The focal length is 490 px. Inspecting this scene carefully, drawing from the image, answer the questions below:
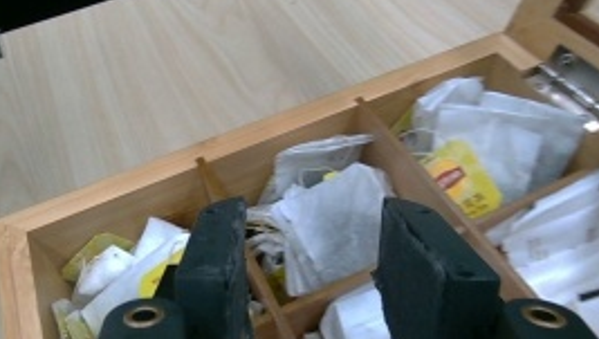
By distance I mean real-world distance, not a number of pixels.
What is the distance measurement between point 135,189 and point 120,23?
25.7 cm

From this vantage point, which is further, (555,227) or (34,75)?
(34,75)

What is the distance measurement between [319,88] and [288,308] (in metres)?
0.205

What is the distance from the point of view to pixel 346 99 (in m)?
0.204

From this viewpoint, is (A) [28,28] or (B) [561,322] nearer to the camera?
(B) [561,322]

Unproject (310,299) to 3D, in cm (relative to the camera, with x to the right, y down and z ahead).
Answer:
(0.3, 4.0, 14.7)

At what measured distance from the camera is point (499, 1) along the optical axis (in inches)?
15.05

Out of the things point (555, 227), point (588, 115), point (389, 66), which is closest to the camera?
point (555, 227)

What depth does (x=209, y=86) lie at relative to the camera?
0.332 metres

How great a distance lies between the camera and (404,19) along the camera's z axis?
14.66 inches

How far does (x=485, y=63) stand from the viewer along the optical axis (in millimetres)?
220

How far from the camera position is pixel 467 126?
7.72 inches

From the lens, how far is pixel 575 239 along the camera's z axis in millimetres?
177

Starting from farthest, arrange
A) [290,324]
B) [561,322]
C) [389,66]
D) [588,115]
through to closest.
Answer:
[389,66]
[588,115]
[290,324]
[561,322]

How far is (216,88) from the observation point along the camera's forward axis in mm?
331

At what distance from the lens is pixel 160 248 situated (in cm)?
16.3

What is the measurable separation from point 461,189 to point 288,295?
7.8 cm

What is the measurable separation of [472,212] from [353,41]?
203 mm

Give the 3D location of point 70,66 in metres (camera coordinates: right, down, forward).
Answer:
(-0.169, -0.076, 0.355)

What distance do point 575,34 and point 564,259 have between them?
92 millimetres

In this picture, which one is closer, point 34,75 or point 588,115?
point 588,115

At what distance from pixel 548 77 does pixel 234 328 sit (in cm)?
18.8

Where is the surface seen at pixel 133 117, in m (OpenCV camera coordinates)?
(-0.109, -0.034, 0.316)
